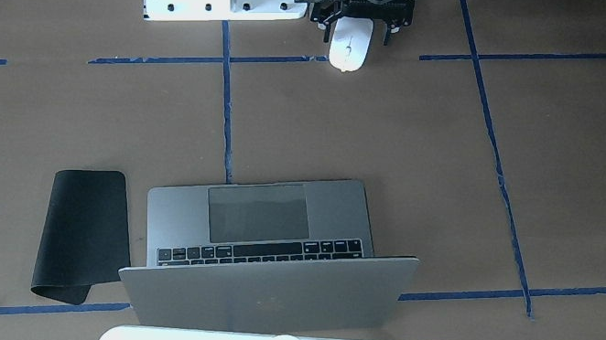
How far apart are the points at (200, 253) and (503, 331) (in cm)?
41.7
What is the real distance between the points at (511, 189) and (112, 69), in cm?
62.9
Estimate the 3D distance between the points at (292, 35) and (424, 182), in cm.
32.5
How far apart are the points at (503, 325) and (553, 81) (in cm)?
42.7
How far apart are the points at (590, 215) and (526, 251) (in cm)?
12.0
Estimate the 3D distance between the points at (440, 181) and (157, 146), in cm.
41.7
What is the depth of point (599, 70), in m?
1.019
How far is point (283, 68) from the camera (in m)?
1.003
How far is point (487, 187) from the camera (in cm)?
92.3
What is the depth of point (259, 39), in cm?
101.5
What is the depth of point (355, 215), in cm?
88.5
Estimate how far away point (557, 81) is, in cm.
101.2
